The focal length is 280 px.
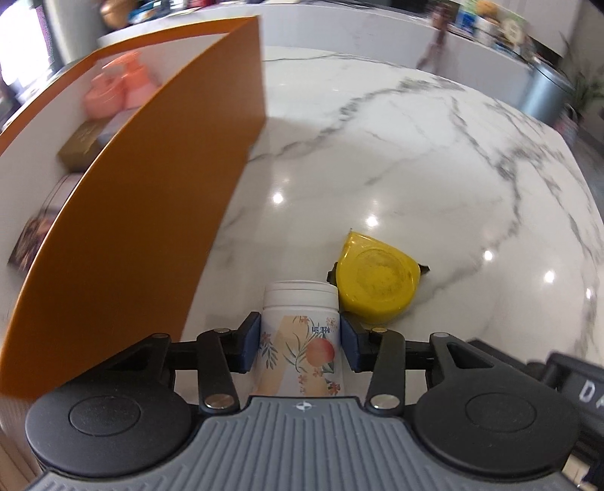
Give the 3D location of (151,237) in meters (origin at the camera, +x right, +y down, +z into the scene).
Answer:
(-0.072, -0.007, 0.120)

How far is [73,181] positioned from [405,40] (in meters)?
1.60

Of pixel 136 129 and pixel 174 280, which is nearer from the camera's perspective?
pixel 136 129

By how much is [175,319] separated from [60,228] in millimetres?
99

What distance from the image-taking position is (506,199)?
22.6 centimetres

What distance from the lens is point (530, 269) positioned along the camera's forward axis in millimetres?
187

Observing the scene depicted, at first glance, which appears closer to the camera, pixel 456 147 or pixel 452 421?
pixel 452 421

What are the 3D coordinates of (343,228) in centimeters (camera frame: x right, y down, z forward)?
(2.9, -1.8, 20.4)

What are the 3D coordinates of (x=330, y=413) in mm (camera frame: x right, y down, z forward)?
(6, 36, 56)

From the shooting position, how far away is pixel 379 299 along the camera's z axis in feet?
0.51

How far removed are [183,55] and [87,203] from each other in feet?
0.76

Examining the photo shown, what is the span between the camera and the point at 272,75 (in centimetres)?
33.7

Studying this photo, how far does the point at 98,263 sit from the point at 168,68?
0.25m

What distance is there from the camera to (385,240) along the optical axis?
7.83 inches

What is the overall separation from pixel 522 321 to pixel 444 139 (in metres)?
0.21

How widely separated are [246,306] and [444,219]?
0.549 ft

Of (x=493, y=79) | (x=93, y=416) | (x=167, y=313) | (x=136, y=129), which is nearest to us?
(x=93, y=416)

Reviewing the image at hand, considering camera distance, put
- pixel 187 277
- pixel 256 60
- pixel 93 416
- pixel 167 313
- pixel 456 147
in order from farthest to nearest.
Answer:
pixel 456 147 → pixel 256 60 → pixel 187 277 → pixel 167 313 → pixel 93 416

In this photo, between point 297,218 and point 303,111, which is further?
point 303,111

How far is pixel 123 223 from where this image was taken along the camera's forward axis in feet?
0.32

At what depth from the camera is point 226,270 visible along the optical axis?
0.19 metres

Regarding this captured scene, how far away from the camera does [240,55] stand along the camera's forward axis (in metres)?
0.17

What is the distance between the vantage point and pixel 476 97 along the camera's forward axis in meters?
0.34
